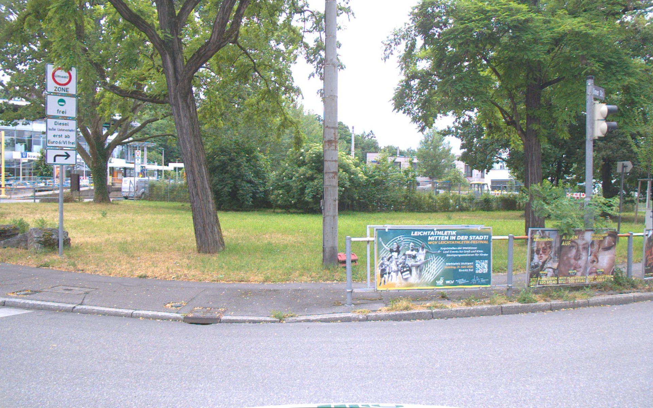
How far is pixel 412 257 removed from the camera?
833 cm

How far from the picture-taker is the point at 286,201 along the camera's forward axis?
98.1ft

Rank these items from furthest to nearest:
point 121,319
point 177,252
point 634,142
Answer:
point 634,142 > point 177,252 > point 121,319

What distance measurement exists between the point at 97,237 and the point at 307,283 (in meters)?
8.42

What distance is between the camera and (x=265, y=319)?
7706 millimetres

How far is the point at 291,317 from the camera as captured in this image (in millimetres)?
7721

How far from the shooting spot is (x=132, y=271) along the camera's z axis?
10.6 m

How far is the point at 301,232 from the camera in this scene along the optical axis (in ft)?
58.3

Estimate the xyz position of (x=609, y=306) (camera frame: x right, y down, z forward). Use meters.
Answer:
(4.36, 1.58, 8.63)

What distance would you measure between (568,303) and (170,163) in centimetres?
6133

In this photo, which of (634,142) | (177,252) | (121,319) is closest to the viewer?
(121,319)

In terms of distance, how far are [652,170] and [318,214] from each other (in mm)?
17889

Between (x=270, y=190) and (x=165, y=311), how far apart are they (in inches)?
1013

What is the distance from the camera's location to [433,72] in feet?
47.5

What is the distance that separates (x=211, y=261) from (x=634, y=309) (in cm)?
787

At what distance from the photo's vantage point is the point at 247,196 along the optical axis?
103 feet

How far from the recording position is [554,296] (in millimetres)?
8613

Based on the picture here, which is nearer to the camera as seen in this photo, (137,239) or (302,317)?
(302,317)

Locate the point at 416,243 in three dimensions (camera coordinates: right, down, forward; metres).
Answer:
(1.29, 0.62, 8.34)

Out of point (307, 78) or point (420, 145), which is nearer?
point (307, 78)

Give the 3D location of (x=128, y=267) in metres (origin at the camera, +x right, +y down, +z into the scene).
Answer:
(-4.04, 1.26, 10.87)

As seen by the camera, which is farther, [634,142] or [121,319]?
[634,142]

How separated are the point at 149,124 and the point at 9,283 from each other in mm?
22696
